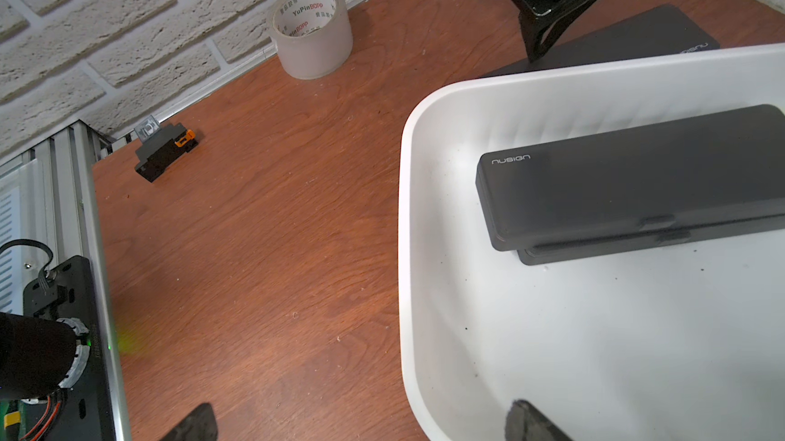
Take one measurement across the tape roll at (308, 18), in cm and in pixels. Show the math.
True size ≈ 8.8 cm
Edge pixels: (275, 43), (347, 19)
Size in the image = √((347 − 275)² + (43 − 19)²) = 76 px
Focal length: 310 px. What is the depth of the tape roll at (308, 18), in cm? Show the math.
Distance from the camera = focal length × true size ÷ size in the image = 310 × 8.8 ÷ 76 = 35.9 cm
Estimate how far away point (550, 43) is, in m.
0.282
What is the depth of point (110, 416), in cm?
26.8
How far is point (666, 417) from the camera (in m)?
0.196
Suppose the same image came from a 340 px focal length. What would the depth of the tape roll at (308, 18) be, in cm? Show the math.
Distance from the camera = focal length × true size ÷ size in the image = 340 × 8.8 ÷ 76 = 39.4 cm
